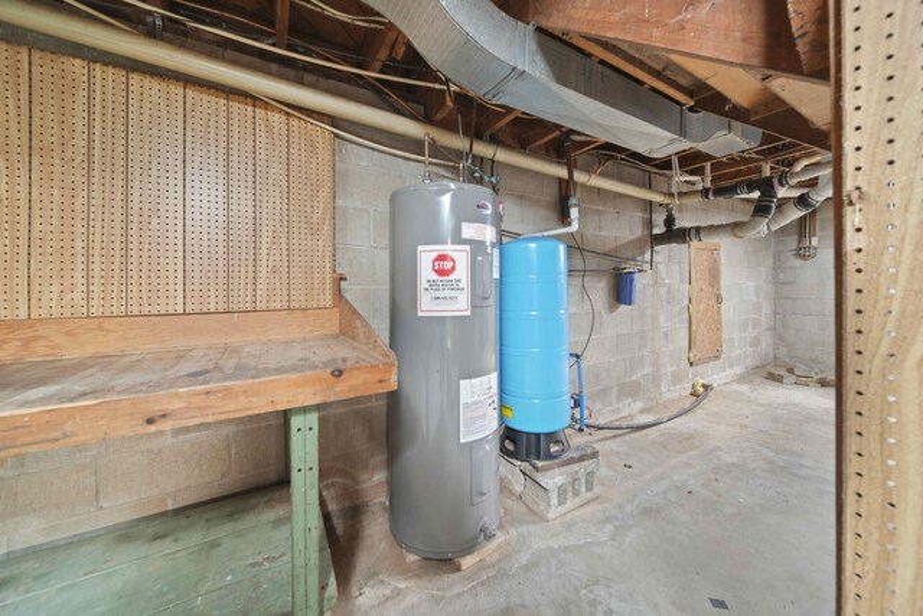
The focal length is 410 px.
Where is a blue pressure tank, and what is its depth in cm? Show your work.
Location: (532, 348)
Edge pixels: (532, 238), (535, 458)
Size in the image = √((535 − 532)² + (458 − 238)²) = 220 px
Real size ≈ 118.0 cm
Distance from the camera = focal length × real size / size in the image = 410 × 118.0 / 220 = 219.9 cm
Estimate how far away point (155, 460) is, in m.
1.818
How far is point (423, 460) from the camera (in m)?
1.843
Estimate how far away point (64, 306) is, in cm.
157.0
